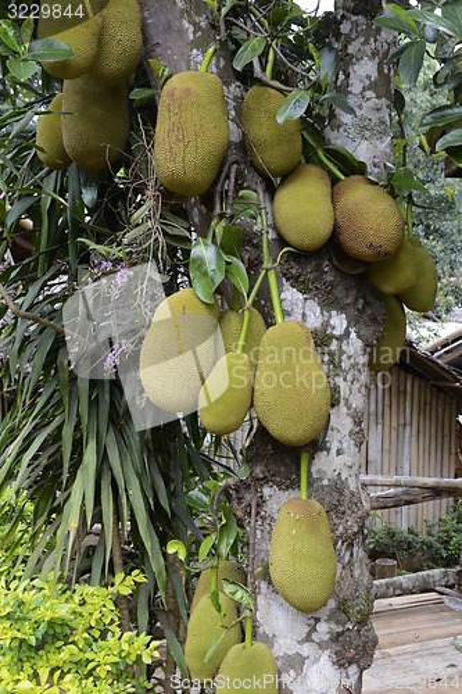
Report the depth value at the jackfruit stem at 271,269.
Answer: 2.84 m.
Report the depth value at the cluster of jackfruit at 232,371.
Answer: 2.73 m.
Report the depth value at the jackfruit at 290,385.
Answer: 2.67 m.
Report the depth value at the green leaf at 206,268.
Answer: 2.80 m.
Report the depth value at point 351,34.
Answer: 3.13 m.
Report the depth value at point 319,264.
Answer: 2.93 m.
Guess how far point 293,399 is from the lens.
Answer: 2.66 m.
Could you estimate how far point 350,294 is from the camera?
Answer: 2.95 m.
